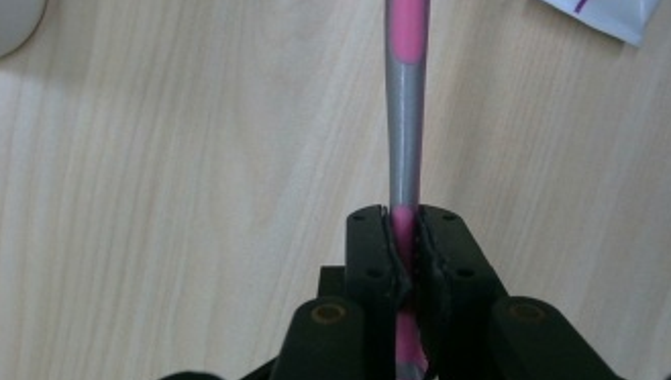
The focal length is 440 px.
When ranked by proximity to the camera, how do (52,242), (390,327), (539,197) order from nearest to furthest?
1. (390,327)
2. (539,197)
3. (52,242)

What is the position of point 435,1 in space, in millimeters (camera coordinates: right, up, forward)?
(39, 74, 174)

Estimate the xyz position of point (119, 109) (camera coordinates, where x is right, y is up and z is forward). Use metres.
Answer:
(-0.094, 0.035, 0.201)

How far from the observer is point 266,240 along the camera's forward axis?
19.0 cm

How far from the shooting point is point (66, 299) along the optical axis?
0.685 ft

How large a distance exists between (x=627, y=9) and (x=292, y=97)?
0.127 m

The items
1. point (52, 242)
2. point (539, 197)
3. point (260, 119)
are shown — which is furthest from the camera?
point (52, 242)

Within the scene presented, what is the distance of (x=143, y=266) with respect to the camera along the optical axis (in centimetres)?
20.1

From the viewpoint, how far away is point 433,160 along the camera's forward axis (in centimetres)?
17.5

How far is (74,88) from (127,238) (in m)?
0.070

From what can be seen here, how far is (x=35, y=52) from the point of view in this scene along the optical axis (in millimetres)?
208

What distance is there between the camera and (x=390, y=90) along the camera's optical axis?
8.2cm

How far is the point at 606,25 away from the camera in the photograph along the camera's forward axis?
0.506 feet

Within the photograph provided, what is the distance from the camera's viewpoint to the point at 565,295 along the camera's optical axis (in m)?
0.166

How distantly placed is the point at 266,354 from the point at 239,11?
145mm

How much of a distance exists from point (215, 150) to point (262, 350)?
88 mm

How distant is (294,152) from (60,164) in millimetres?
109

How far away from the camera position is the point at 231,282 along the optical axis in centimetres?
19.3

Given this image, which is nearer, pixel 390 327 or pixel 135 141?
pixel 390 327

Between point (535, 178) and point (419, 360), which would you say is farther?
point (535, 178)

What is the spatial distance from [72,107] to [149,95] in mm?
38

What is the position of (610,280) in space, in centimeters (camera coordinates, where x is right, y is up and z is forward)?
(10.7, -3.5, 16.3)

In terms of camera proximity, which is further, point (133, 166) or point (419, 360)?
point (133, 166)
